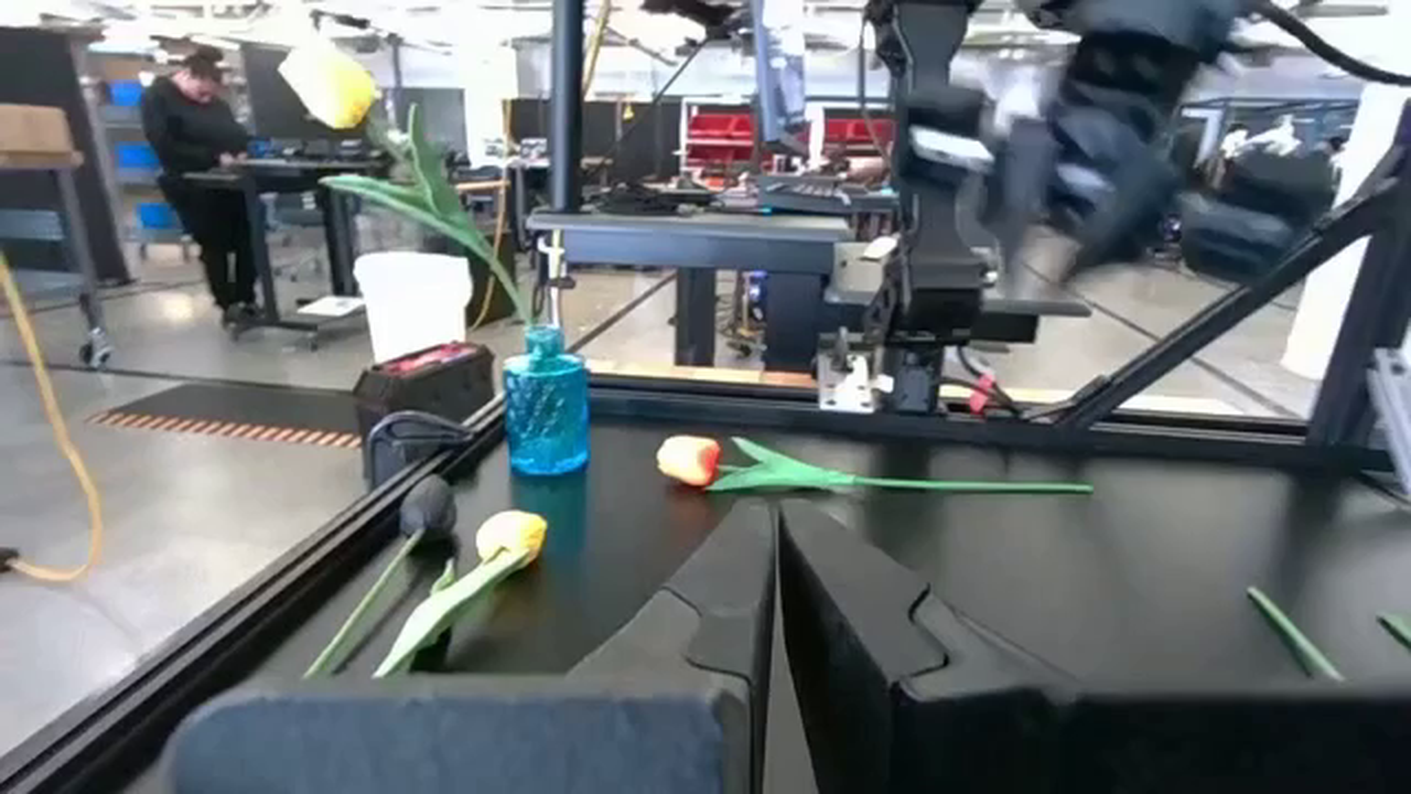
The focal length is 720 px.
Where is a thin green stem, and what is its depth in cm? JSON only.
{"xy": [1315, 662], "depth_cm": 36.1}
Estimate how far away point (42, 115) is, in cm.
303.6
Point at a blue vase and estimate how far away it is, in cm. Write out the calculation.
Pixel: (545, 373)
Opposite edges: (545, 327), (545, 475)
Apparent size = 475 − 327 = 148 px
Real size ≈ 11.2 cm
Distance = focal length × real size / apparent size = 720 × 11.2 / 148 = 54.5 cm
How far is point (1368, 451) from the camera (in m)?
0.591
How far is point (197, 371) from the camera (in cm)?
330.3
